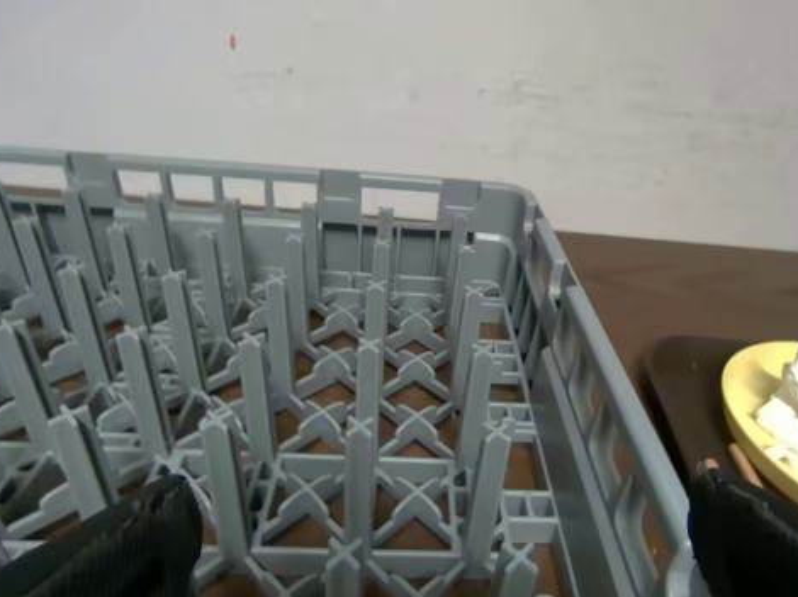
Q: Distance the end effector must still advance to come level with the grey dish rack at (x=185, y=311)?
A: About 7.7 inches.
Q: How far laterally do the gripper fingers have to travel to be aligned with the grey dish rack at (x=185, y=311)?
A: 5.4 inches left.
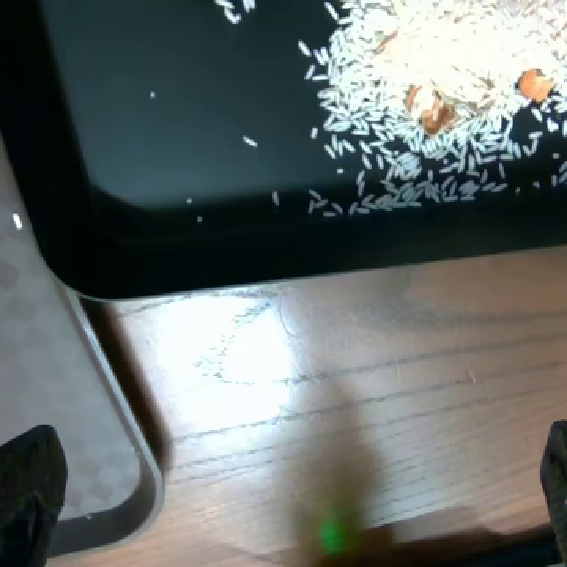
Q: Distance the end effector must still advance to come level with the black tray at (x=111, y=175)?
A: About 5.6 inches.
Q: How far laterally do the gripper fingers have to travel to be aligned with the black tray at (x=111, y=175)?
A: 3.0 inches left.
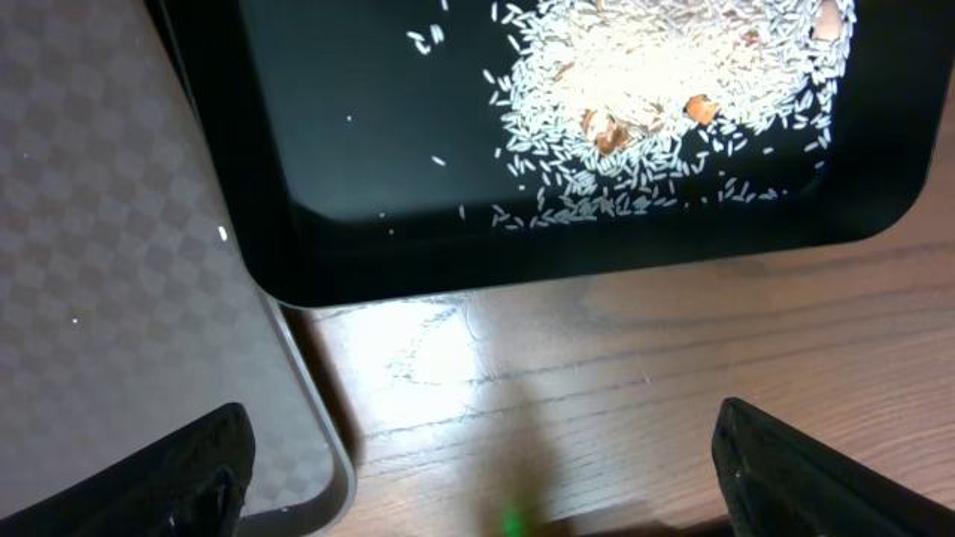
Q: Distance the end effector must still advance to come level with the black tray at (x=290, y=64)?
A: About 5.7 inches.
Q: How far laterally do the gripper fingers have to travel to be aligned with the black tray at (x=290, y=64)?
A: 3.0 inches left.
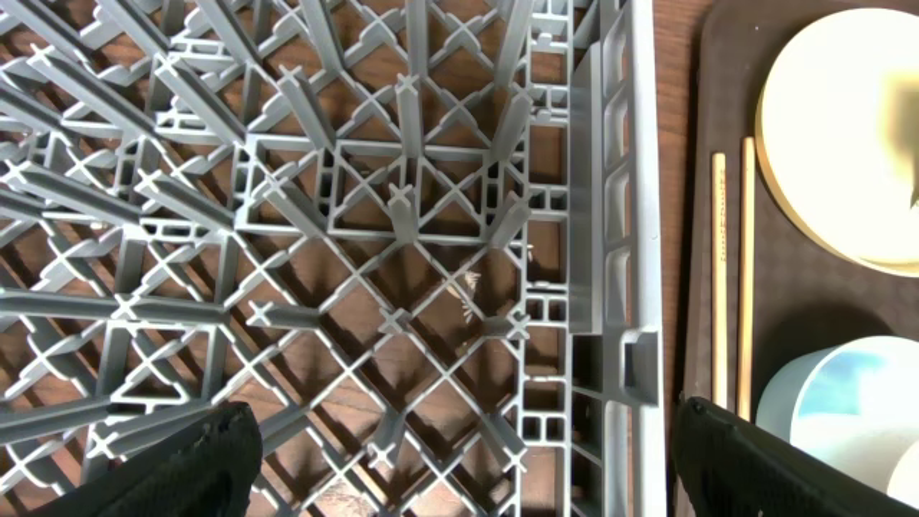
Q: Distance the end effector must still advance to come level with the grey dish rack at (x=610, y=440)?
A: About 3.4 inches.
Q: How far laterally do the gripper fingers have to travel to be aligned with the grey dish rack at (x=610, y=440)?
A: 2.7 inches right.
